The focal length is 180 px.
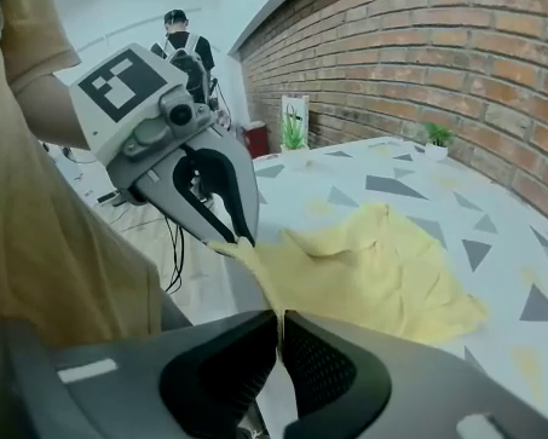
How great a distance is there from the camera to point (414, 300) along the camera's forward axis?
0.136 metres

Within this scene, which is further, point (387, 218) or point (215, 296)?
point (215, 296)

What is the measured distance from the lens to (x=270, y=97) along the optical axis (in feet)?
4.711

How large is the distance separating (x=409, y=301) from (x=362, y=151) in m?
0.412

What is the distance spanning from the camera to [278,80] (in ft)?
3.872

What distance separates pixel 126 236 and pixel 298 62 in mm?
1981

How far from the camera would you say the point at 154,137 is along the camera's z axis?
0.118 meters

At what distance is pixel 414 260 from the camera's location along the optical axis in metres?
0.169

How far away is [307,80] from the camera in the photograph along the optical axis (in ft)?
2.838

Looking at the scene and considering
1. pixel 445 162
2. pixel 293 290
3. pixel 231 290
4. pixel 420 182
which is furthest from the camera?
pixel 445 162

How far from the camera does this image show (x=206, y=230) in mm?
130

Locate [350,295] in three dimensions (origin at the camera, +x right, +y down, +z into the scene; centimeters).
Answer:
(7.1, 7.2, 15.5)

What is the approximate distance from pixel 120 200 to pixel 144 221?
908mm

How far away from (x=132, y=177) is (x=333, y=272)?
0.199 metres

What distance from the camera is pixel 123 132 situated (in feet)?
0.342

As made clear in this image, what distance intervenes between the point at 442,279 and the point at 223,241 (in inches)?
8.66

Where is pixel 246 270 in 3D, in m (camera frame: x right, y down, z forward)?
(-0.033, 0.059, 0.206)

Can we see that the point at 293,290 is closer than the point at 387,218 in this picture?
Yes

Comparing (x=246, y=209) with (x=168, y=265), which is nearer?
(x=246, y=209)

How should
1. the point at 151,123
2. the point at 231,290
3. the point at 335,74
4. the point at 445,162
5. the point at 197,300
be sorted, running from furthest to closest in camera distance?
the point at 197,300
the point at 335,74
the point at 445,162
the point at 231,290
the point at 151,123

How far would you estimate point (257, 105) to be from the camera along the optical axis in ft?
6.113

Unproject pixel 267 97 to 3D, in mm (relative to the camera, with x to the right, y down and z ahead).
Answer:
(-65, -1111, 1479)

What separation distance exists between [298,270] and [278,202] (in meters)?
0.144
